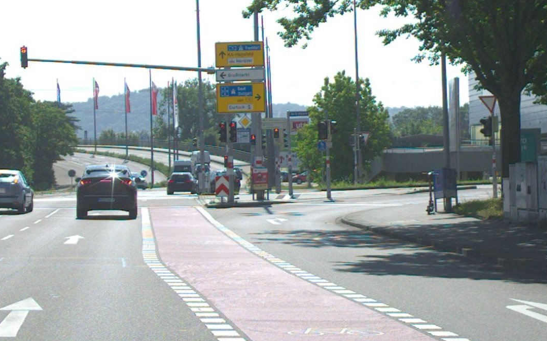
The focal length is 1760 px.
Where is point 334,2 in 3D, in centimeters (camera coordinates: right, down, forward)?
(170, -470, 4972)

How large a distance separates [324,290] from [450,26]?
18.9 m

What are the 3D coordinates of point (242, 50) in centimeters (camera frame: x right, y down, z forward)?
(-125, -475, 6999)

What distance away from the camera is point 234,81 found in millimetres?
70046

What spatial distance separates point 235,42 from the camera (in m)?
70.0

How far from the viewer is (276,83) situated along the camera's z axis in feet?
229

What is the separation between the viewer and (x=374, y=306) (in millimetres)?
19642

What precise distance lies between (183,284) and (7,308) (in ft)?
14.3

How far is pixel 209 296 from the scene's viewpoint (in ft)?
68.7

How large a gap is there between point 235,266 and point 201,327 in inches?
404

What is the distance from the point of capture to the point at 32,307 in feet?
62.1

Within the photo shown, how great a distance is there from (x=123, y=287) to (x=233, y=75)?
47881 millimetres

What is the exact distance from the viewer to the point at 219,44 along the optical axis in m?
70.0

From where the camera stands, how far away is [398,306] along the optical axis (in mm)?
19654

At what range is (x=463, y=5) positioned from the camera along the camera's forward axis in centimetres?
4467

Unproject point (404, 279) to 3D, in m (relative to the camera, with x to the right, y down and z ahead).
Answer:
(1.80, 1.49, 24.27)

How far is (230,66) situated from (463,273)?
146 feet
